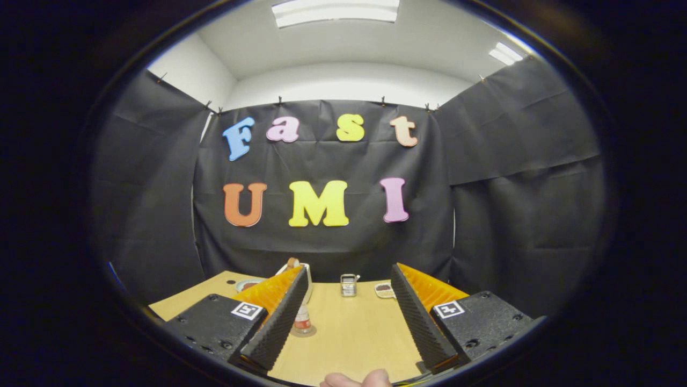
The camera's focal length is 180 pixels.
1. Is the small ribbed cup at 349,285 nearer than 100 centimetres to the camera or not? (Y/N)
Y
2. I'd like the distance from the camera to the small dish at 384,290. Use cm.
70.1 centimetres
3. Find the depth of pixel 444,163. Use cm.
111.0 centimetres
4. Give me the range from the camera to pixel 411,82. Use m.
1.338 metres
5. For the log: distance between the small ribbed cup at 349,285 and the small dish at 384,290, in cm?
16.5 centimetres
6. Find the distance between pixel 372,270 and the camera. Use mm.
945 millimetres
